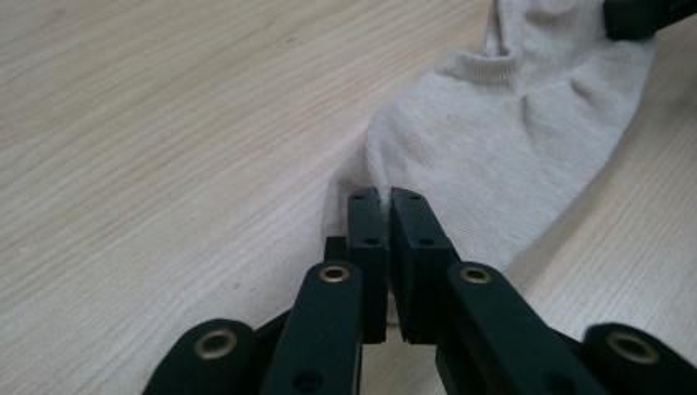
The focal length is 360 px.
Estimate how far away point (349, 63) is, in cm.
20.1
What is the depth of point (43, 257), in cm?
14.2
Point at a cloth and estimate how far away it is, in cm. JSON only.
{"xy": [495, 139], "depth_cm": 16.5}
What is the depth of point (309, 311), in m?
0.062
